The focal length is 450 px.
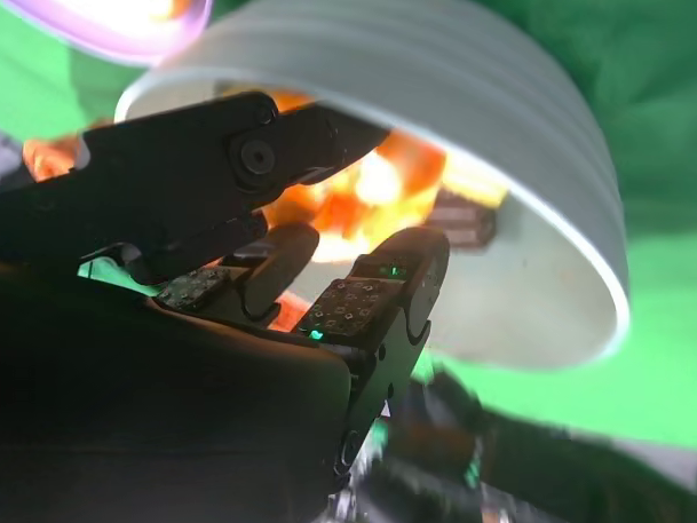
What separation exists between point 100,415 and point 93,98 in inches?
14.40

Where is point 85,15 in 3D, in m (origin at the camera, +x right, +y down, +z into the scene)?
(-0.140, -0.131, 0.235)

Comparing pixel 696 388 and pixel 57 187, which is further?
pixel 696 388

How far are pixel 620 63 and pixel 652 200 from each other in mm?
84

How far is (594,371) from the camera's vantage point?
17.14 inches

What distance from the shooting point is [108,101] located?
0.35 metres

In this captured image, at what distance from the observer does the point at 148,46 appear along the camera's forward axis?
0.23 meters

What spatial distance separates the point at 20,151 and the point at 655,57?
990 millimetres

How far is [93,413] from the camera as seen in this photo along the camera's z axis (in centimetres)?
6.4

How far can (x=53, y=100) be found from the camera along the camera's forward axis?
15.16 inches

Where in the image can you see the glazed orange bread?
(369, 192)

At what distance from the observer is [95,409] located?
6.4cm

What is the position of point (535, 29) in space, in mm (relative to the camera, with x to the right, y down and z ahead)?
(70, -87, 163)

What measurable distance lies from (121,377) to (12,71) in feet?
1.39

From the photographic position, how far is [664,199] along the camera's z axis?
8.30 inches

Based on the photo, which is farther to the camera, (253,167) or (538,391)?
(538,391)

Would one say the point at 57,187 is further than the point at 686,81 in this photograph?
No

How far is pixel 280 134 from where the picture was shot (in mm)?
115
